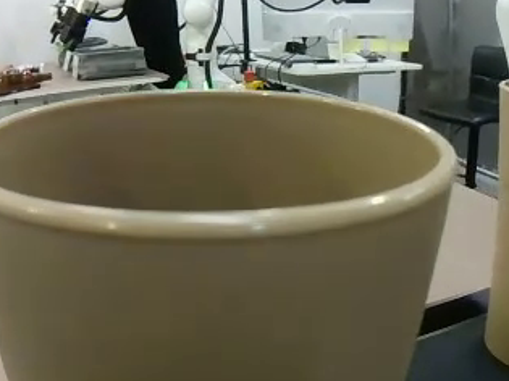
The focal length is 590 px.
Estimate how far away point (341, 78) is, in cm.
226.2
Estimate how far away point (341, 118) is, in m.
0.11
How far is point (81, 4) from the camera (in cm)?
191.6
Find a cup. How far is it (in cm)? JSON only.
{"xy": [206, 263], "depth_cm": 5.6}
